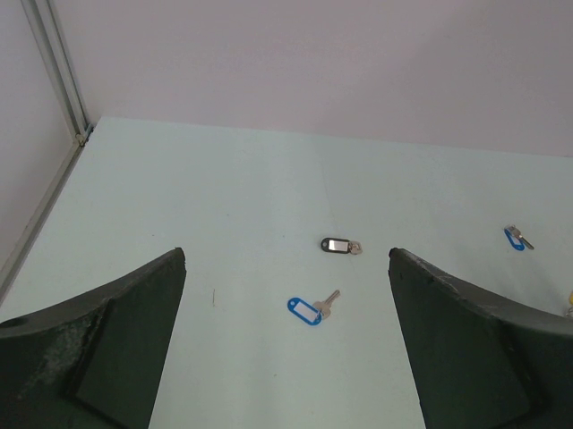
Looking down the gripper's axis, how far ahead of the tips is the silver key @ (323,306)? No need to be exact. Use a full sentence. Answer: The fingertips would draw level with the silver key @ (323,306) after a forward move of 5 inches.
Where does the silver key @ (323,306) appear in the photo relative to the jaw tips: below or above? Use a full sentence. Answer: The silver key @ (323,306) appears below the jaw tips in the photo.
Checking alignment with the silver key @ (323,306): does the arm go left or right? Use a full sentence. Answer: Relative to the end effector, the silver key @ (323,306) falls on the right.
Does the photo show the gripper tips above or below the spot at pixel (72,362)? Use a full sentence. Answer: The gripper tips appear above the spot at pixel (72,362) in the photo.
